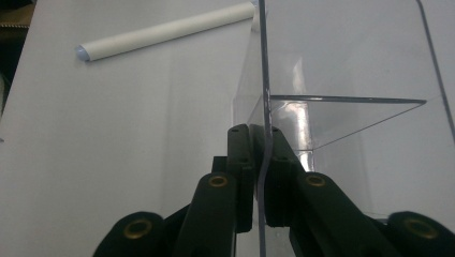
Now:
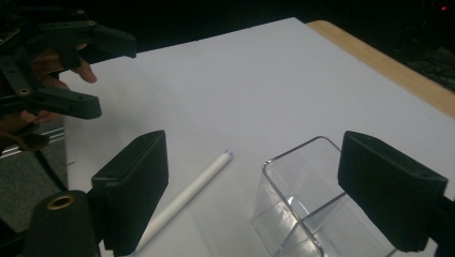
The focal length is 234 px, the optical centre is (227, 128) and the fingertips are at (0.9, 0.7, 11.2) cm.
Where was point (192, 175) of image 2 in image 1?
[197, 11]
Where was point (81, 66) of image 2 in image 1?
out of view
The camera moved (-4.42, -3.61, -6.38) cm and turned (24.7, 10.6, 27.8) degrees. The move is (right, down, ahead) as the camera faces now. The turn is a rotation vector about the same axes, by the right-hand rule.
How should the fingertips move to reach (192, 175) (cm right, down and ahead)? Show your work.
In image 1: (197, 11)
Lens distortion: small
With the camera's turn undone = (197, 11) rotated by (-24.7, -10.6, -27.8) degrees = (131, 150)
Shift in x = 131 - 192 = -61 px
Pixels from centre = 131 - 227 = -96 px
Depth = (focal length · move right - pixels from centre · move ahead) / shift = (234 · (-4.42) - (-96) · (-6.38)) / (-61) = (-1034.28 - 612.48) / (-61) = -1646.76 / (-61) = 27.0 cm
Right of the camera = (x - centre x) · depth / focal length = (192 - 227) · 27.0 / 234 = -4.0 cm
Down from the camera = (y - centre y) · depth / focal length = (175 - 128) · 27.0 / 234 = 5.4 cm
From the fingertips = (right, down, depth) - fingertips = (-4.0, 5.4, 27.0) - (0.9, 0.7, 11.2) = (-4.9, 4.7, 15.8) cm
Between the fingers? no
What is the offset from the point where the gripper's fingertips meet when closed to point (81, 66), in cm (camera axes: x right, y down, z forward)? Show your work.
In image 1: out of view, so can't triangulate
Depth by eye ≈ 24.9 cm
Right of the camera ≈ -15.7 cm
Down from the camera ≈ -6.6 cm
From the fingertips = (right, down, depth) - fingertips = (-15.7, -6.6, 24.9) - (0.9, 0.7, 11.2) = (-16.6, -7.3, 13.7) cm
Between the fingers? no
